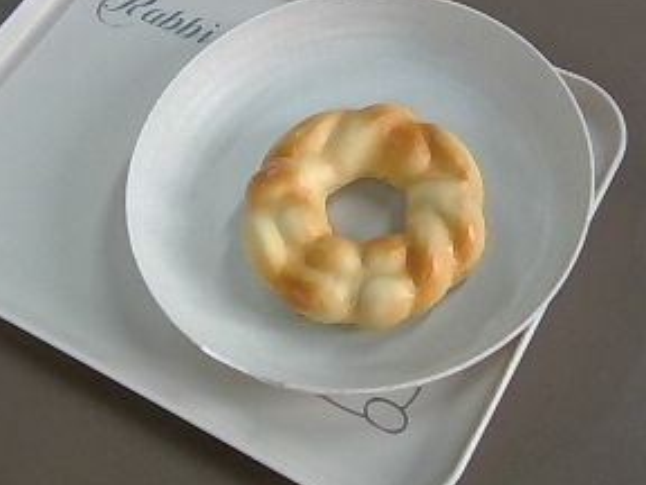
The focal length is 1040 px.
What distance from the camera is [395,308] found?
40.9 centimetres

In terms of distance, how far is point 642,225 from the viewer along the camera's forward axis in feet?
1.448

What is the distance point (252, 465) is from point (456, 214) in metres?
0.129

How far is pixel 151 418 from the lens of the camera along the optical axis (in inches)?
16.90

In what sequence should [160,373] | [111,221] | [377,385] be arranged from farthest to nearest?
1. [111,221]
2. [160,373]
3. [377,385]

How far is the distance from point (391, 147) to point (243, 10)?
0.438ft

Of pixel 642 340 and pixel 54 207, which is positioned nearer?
pixel 642 340

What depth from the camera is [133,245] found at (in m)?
0.435

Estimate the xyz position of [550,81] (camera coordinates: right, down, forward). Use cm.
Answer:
(9.9, -7.0, 44.9)

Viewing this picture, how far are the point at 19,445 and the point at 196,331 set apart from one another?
3.48 inches

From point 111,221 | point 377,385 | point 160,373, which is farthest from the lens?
point 111,221

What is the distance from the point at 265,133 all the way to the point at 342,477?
0.165 meters

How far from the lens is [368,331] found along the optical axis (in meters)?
0.427

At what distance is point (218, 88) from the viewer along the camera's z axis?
0.484 m

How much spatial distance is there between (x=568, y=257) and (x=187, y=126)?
184mm

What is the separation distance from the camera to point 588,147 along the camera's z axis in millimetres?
428

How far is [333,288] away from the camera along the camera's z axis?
41.2 centimetres

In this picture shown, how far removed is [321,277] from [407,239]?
3.8cm

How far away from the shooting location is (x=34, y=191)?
488 mm

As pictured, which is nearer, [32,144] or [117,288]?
[117,288]

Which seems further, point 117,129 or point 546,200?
point 117,129

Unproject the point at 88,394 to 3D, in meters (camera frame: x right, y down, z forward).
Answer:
(-0.098, 0.063, 0.438)

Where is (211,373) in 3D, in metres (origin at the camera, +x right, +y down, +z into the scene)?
(-0.046, 0.054, 0.433)
